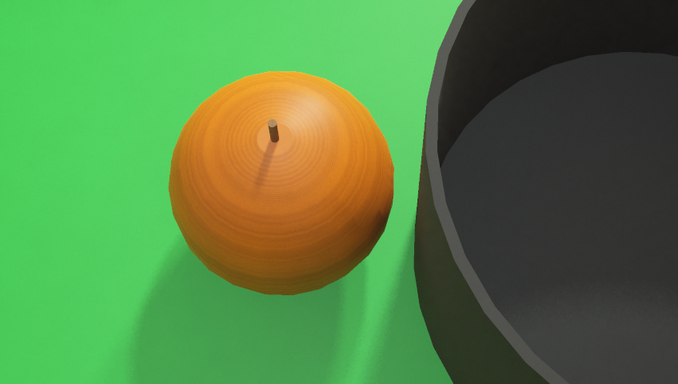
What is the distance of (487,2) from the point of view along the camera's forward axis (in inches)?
11.02

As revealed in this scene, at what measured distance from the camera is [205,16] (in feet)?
1.23

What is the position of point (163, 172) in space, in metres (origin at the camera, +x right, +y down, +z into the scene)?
(-0.063, -0.007, 0.352)

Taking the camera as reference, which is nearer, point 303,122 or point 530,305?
point 303,122

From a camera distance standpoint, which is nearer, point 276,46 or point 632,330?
point 632,330

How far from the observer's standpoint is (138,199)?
1.141ft

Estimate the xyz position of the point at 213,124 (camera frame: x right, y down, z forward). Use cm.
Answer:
(-3.7, -2.0, 29.0)

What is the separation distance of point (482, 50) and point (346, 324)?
101mm

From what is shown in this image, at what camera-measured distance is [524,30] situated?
32.3 cm

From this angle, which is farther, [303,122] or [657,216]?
[657,216]

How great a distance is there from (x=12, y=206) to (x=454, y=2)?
0.592 feet

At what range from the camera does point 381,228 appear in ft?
1.00

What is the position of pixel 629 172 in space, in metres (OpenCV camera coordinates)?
(0.102, -0.007, 0.345)

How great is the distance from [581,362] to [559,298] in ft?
0.07

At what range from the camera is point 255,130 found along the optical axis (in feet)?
0.93

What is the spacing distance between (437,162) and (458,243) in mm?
22

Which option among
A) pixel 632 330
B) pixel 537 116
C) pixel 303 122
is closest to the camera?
pixel 303 122

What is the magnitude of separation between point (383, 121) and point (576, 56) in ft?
0.25

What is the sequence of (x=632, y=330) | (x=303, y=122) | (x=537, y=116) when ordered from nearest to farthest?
(x=303, y=122), (x=632, y=330), (x=537, y=116)

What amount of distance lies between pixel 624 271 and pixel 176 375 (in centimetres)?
15.4

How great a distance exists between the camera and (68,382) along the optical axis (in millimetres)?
323

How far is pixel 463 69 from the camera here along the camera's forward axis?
298 millimetres

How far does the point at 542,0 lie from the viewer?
313mm
